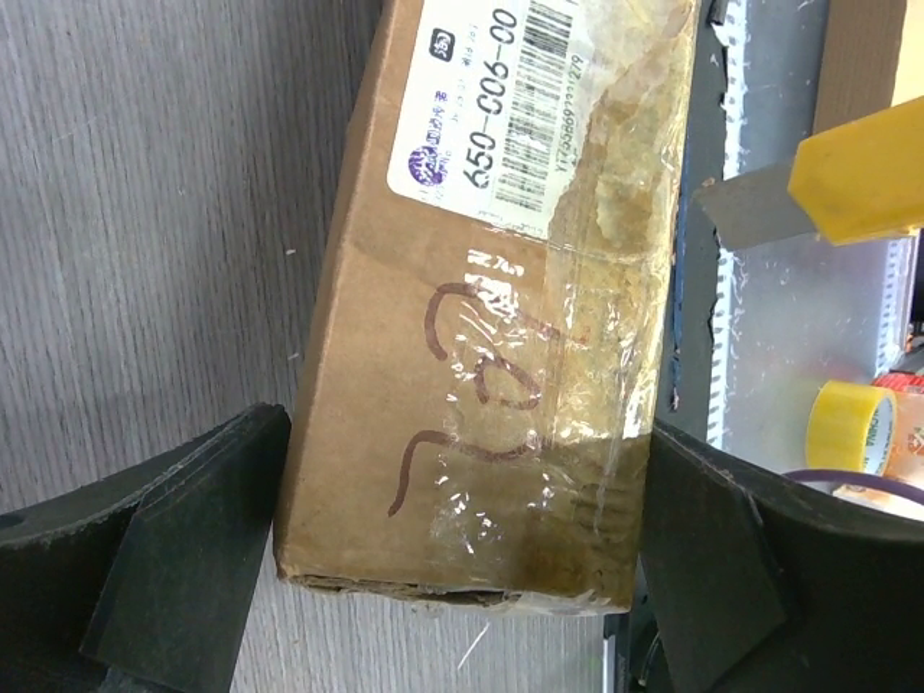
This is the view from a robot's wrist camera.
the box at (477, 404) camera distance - 0.112m
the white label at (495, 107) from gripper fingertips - 0.076m
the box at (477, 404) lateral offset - right: 0.006m
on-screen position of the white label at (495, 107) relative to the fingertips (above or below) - above
